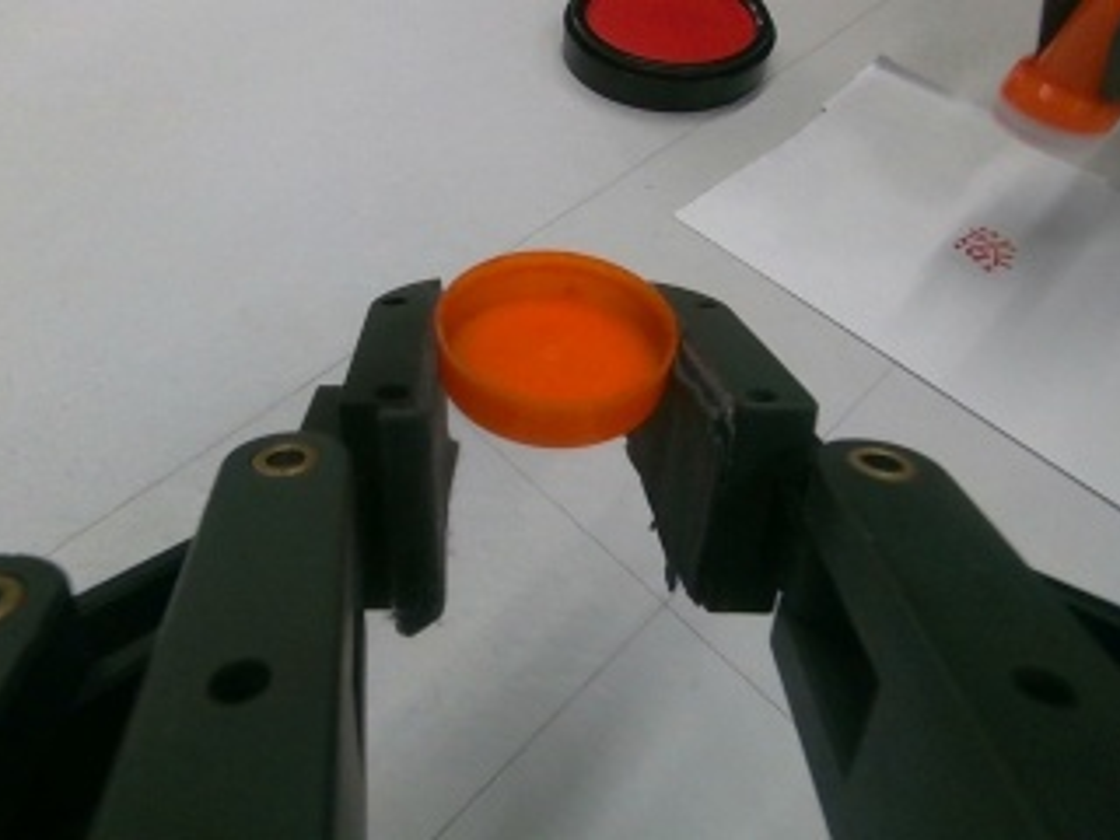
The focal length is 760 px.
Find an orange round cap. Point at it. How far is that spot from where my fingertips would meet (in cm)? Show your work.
Where the fingertips would meet: at (523, 387), depth: about 10.8 cm
Orange round cap: at (558, 334), depth: about 8.3 cm
Forward = object depth - fingertip depth = 8.3 - 10.8 = -2.5 cm
Right of the fingertips: about 0.3 cm
Down from the fingertips: about -0.5 cm
Distance = sqrt(forward^2 + right^2 + down^2) = sqrt((-2.5)^2 + 0.3^2 + (-0.5)^2) = 2.6 cm
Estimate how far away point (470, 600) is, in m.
0.15
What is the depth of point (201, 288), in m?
0.20
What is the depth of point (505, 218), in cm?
21.3
